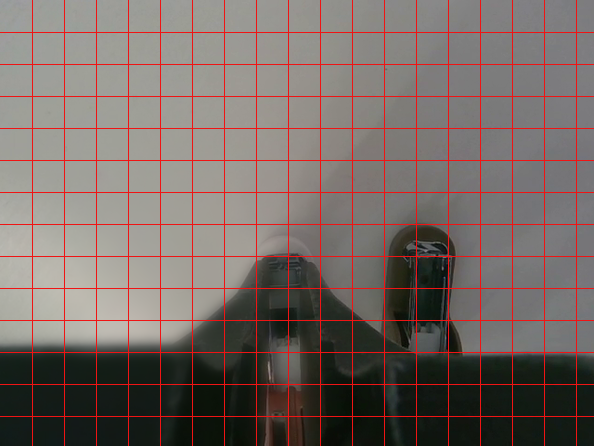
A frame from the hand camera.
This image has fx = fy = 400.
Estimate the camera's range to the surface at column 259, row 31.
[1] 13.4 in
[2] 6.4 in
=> [2]
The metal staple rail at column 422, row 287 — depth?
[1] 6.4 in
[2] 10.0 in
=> [1]
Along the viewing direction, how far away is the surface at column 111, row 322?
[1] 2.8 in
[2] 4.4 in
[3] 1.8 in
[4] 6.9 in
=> [4]
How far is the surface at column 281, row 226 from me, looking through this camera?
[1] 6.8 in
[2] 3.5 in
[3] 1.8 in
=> [1]
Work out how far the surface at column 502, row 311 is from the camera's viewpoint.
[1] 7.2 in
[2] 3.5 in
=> [1]
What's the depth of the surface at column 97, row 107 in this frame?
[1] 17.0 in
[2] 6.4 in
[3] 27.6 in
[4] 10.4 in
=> [2]
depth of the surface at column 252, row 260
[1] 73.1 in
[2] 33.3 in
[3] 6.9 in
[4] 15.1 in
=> [3]
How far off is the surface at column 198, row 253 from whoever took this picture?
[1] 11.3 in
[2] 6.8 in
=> [2]
